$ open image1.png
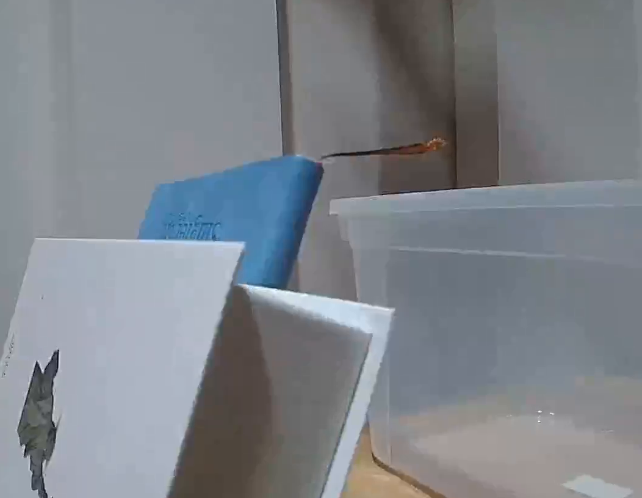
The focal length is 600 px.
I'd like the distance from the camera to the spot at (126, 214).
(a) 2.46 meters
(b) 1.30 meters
b
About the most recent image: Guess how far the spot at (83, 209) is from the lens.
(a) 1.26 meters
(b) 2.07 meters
a
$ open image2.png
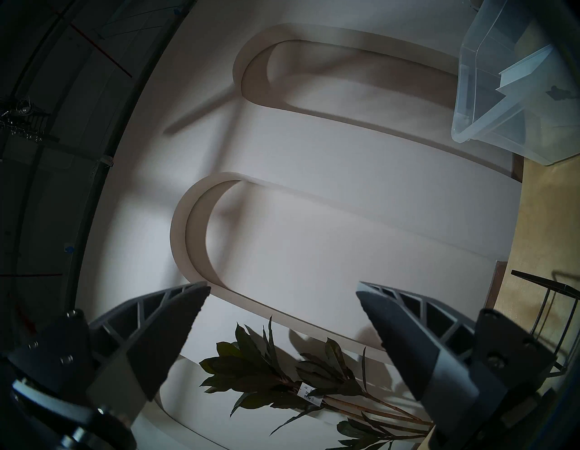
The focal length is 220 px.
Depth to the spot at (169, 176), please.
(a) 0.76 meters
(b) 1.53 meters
b
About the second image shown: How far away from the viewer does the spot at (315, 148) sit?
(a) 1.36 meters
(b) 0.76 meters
a
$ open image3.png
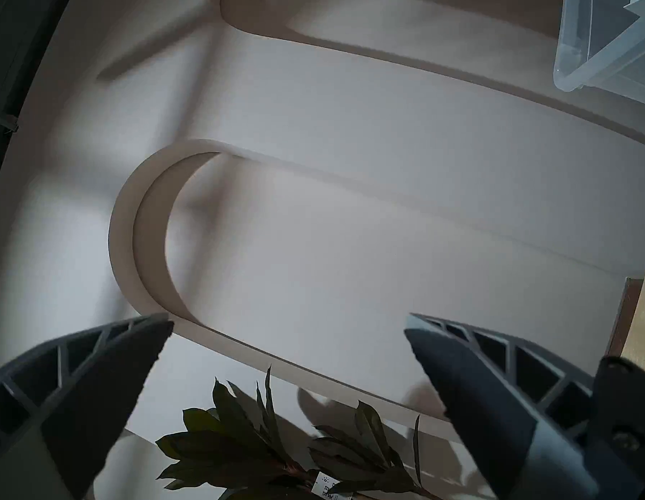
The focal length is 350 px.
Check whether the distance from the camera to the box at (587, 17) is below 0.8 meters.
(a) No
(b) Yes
b
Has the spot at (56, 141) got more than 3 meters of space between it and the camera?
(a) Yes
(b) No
b
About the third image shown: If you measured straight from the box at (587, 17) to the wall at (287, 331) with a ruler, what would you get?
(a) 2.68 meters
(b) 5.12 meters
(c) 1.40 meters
c
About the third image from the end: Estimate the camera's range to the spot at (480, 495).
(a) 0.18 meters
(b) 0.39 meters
b
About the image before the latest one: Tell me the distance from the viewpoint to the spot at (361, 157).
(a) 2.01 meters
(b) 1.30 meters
b
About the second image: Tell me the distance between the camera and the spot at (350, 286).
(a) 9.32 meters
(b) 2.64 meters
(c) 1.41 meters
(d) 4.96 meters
c
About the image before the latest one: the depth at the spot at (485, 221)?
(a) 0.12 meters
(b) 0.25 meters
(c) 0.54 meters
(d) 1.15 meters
d
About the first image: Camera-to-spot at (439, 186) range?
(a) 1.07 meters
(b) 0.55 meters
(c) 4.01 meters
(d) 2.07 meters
d
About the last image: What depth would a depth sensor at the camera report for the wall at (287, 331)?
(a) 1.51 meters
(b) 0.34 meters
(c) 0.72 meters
a
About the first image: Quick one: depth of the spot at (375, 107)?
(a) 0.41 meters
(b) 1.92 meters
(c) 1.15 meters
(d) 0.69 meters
b
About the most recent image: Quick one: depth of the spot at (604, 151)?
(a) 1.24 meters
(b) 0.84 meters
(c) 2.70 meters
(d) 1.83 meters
a
